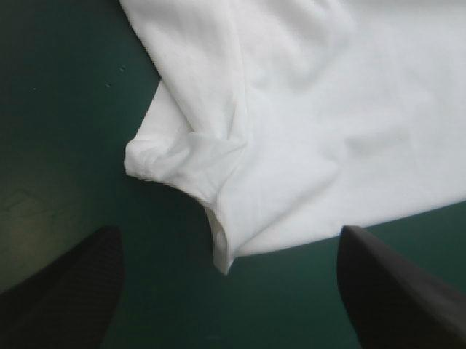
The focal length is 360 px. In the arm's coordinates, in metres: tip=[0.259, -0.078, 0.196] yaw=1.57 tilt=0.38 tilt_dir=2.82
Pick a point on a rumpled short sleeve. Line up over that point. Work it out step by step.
Rumpled short sleeve: pixel (183, 155)
Going straight down, the gripper lands at: (215, 214)
Gap right in the picture ≈ -0.016 m
Gap up in the picture ≈ 0.032 m
Picture right, in the arm's axes = (cos(yaw), sin(yaw)) = (cos(1.57), sin(1.57)) = (0.001, 1.000)
Picture up, in the arm's axes = (-sin(yaw), cos(yaw)) = (-1.000, 0.001)
Move = gap right × picture right + gap up × picture up = -0.016 × (0.001, 1.000) + 0.032 × (-1.000, 0.001) = (-0.032, -0.016) m
Target = tip + move = (0.259, -0.078) + (-0.032, -0.016) = (0.227, -0.094) m
Distance to move = √((-0.032)² + (-0.016)²) = 0.036 m
Lined up before moving (within 0.02 m)? 0.036 ≥ 0.02, so no
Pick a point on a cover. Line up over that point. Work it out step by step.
Cover: pixel (196, 163)
Going straight down, the gripper lands at: (215, 214)
Gap right in the picture ≈ -0.009 m
Gap up in the picture ≈ 0.028 m
Picture right, in the arm's axes = (cos(yaw), sin(yaw)) = (cos(1.57), sin(1.57)) = (0.001, 1.000)
Picture up, in the arm's axes = (-sin(yaw), cos(yaw)) = (-1.000, 0.001)
Move = gap right × picture right + gap up × picture up = -0.009 × (0.001, 1.000) + 0.028 × (-1.000, 0.001) = (-0.028, -0.009) m
Target = tip + move = (0.259, -0.078) + (-0.028, -0.009) = (0.231, -0.087) m
Distance to move = √((-0.028)² + (-0.009)²) = 0.029 m
Lined up before moving (within 0.02 m)? 0.029 ≥ 0.02, so no
